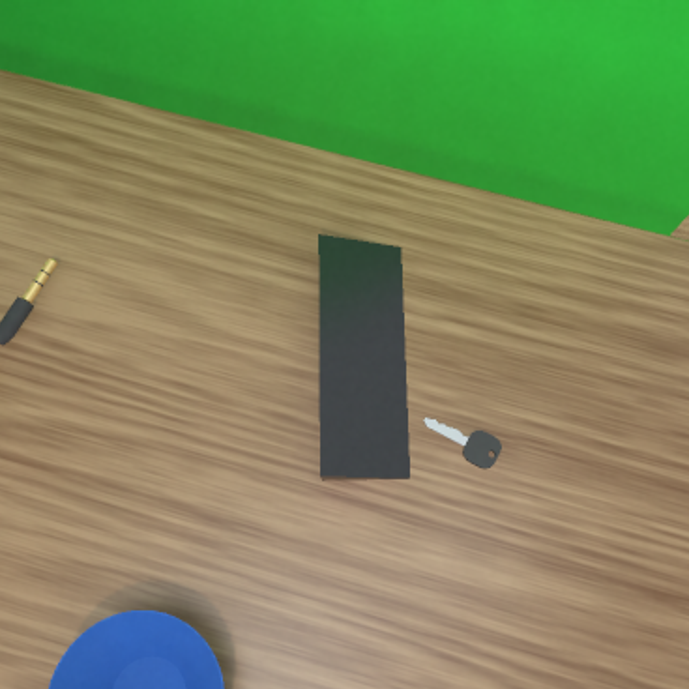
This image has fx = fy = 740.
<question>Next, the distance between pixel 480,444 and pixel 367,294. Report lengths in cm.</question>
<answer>Approximately 10.9 cm.</answer>
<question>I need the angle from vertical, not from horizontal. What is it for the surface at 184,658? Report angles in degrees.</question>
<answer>Approximately 44 deg.</answer>
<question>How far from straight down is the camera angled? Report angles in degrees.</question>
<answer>Approximately 17 deg.</answer>
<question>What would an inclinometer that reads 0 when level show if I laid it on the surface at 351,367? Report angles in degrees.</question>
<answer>Approximately 22 deg.</answer>
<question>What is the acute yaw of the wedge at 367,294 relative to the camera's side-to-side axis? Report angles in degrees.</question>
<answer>Approximately 89 deg.</answer>
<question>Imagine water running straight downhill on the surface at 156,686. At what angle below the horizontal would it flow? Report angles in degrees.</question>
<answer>Approximately 0 deg.</answer>
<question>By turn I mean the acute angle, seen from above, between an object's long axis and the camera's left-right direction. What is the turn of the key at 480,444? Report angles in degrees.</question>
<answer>Approximately 29 deg.</answer>
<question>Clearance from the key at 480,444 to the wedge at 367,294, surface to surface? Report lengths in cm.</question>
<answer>Approximately 0.9 cm.</answer>
